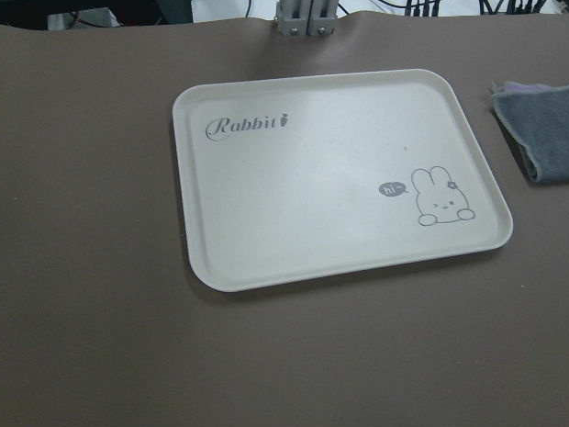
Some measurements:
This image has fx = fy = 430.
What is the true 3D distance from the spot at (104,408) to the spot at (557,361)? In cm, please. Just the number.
37.3
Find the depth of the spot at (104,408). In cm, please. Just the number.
31.7
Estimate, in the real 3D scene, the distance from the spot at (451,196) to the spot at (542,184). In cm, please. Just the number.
10.8
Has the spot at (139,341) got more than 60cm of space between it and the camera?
No.
